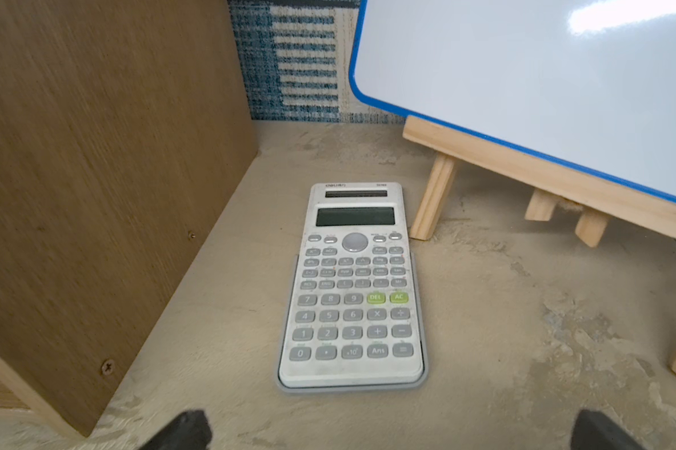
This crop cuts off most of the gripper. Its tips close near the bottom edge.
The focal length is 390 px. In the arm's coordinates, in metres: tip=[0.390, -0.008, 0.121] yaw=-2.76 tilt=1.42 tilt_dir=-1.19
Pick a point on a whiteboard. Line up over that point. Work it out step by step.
Whiteboard: at (650, 27)
Where the gripper would land: below the image
Error right in the image ≈ 0.126 m
Error up in the image ≈ 0.162 m
Image right, in the arm's axes = (cos(yaw), sin(yaw)) = (cos(-2.76), sin(-2.76)) = (-0.928, -0.372)
Image up, in the arm's axes = (-sin(yaw), cos(yaw)) = (0.372, -0.928)
Move = error right × image right + error up × image up = 0.126 × (-0.928, -0.372) + 0.162 × (0.372, -0.928) = (-0.057, -0.197) m
Goal = tip + move = (0.390, -0.008) + (-0.057, -0.197) = (0.333, -0.205) m
Length of the move = √((-0.057)² + (-0.197)²) = 0.205 m
Lined up before moving (within 0.02 m)? 0.205 ≥ 0.02, so no
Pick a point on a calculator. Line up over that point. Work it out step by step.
Calculator: at (354, 292)
Where the gripper would land: below the image
Error right in the image ≈ -0.023 m
Error up in the image ≈ 0.125 m
Image right, in the arm's axes = (cos(yaw), sin(yaw)) = (cos(-2.76), sin(-2.76)) = (-0.928, -0.372)
Image up, in the arm's axes = (-sin(yaw), cos(yaw)) = (0.372, -0.928)
Move = error right × image right + error up × image up = -0.023 × (-0.928, -0.372) + 0.125 × (0.372, -0.928) = (0.068, -0.107) m
Goal = tip + move = (0.390, -0.008) + (0.068, -0.107) = (0.458, -0.115) m
Length of the move = √(0.068² + (-0.107)²) = 0.127 m
Lined up before moving (within 0.02 m)? 0.127 ≥ 0.02, so no
